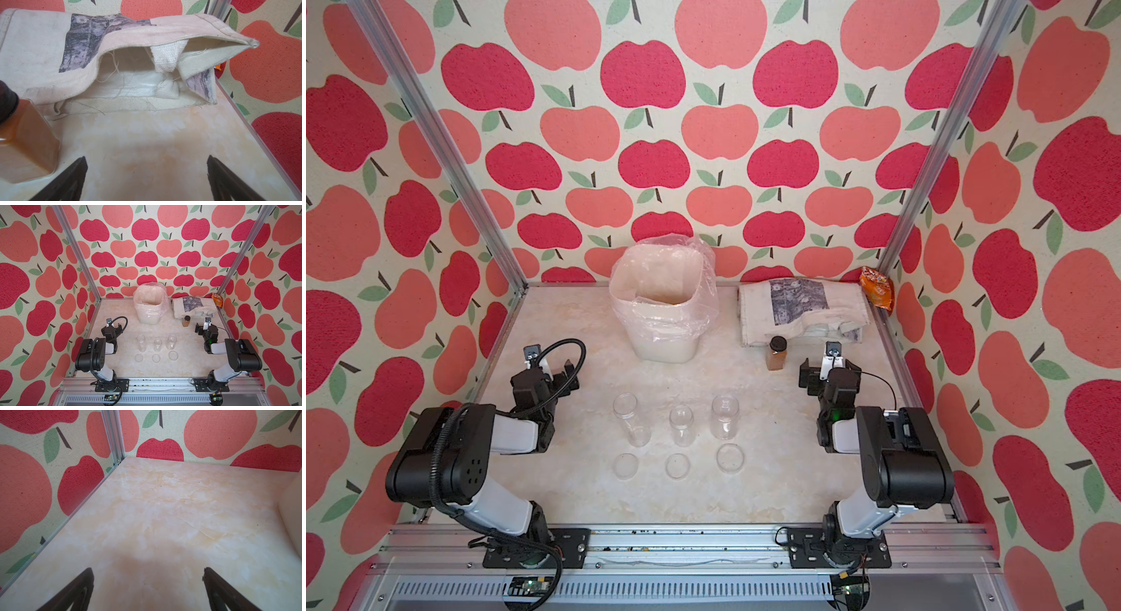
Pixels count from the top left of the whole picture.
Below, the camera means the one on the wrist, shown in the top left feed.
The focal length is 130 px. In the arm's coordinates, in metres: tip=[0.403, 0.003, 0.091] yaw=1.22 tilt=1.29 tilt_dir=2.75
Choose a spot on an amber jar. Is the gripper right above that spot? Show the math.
Amber jar: pixel (9, 137)
Where the gripper would land: (138, 192)
Error right in the picture ~ -0.103 m
Error up in the picture ~ 0.012 m
Picture right, in the arm's axes = (cos(yaw), sin(yaw)) = (cos(1.22), sin(1.22)) = (0.344, 0.939)
Picture up, in the arm's axes = (-sin(yaw), cos(yaw)) = (-0.939, 0.344)
Move = error right * picture right + error up * picture up = -0.103 * (0.344, 0.939) + 0.012 * (-0.939, 0.344) = (-0.047, -0.093) m
New position = tip + move = (0.403, 0.003) + (-0.047, -0.093) = (0.356, -0.090) m
Length of the move = sqrt((-0.047)**2 + (-0.093)**2) = 0.104 m
Lined up (within 0.02 m)? 0.104 >= 0.02, so no
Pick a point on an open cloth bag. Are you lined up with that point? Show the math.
Open cloth bag: pixel (42, 43)
Where the gripper would land: (138, 192)
Error right in the picture ~ -0.178 m
Error up in the picture ~ 0.176 m
Picture right, in the arm's axes = (cos(yaw), sin(yaw)) = (cos(1.22), sin(1.22)) = (0.344, 0.939)
Picture up, in the arm's axes = (-sin(yaw), cos(yaw)) = (-0.939, 0.344)
Move = error right * picture right + error up * picture up = -0.178 * (0.344, 0.939) + 0.176 * (-0.939, 0.344) = (-0.226, -0.107) m
New position = tip + move = (0.403, 0.003) + (-0.226, -0.107) = (0.177, -0.104) m
Length of the move = sqrt((-0.226)**2 + (-0.107)**2) = 0.250 m
Lined up (within 0.02 m)? 0.250 >= 0.02, so no
